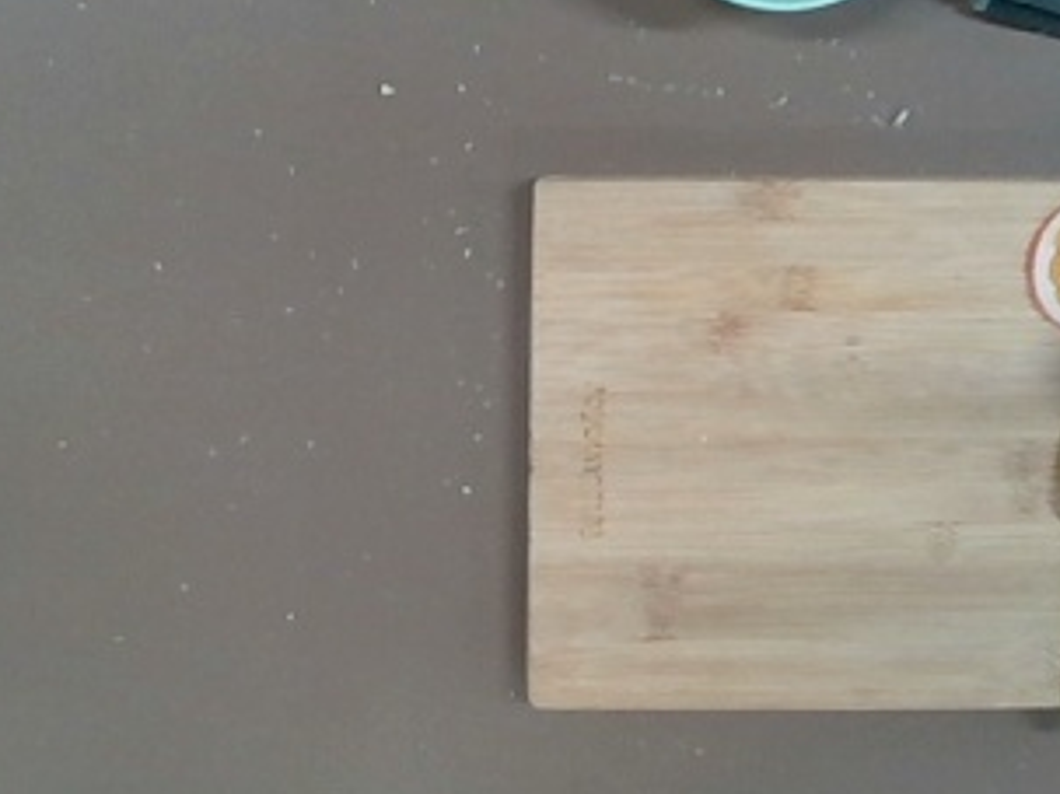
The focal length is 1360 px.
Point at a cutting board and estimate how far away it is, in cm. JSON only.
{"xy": [809, 390], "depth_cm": 56.9}
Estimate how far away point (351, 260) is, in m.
0.57
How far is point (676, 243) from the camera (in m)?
0.56
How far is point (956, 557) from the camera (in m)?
0.59
